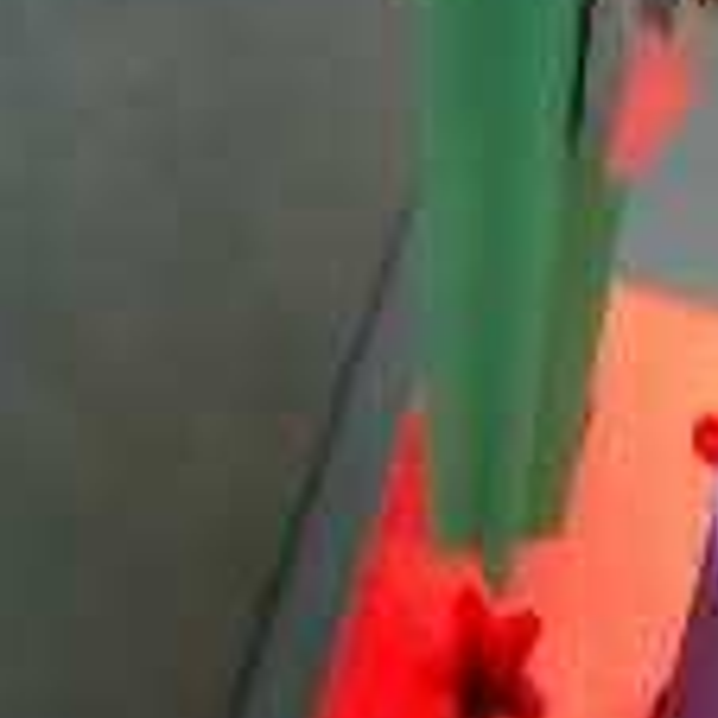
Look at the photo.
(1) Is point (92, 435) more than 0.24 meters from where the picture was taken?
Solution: Yep
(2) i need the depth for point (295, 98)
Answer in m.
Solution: 0.400 meters
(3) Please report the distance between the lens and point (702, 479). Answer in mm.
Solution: 314 millimeters
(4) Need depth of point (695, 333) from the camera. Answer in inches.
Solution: 13.3 inches
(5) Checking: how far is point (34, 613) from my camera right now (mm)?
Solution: 312 millimeters
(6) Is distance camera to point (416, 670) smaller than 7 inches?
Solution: Nope
